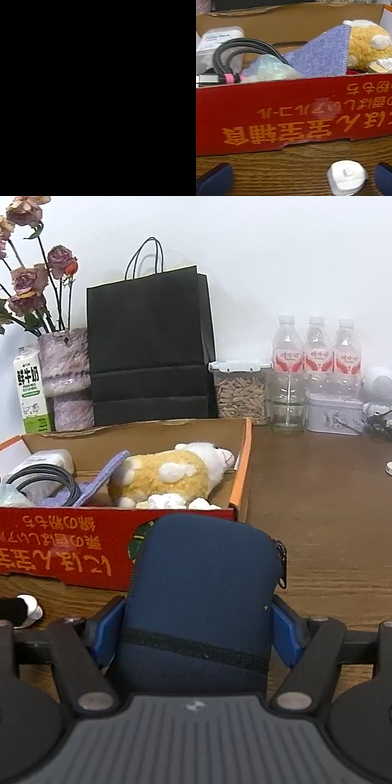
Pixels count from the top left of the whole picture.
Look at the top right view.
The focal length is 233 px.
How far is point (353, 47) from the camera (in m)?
0.266
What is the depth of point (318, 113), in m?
0.169
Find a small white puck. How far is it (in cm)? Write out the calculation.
Location: (347, 176)
Edge pixels: (328, 182), (366, 173)
Span in pixels = √((366 - 328)² + (182 - 173)²) = 39 px
Real span ≈ 2.9 cm
Distance = focal length × real span / span in pixels = 233 × 2.9 / 39 = 17.3 cm
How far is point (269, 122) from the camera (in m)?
0.167
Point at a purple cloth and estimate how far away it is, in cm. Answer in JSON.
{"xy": [321, 52], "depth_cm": 24.8}
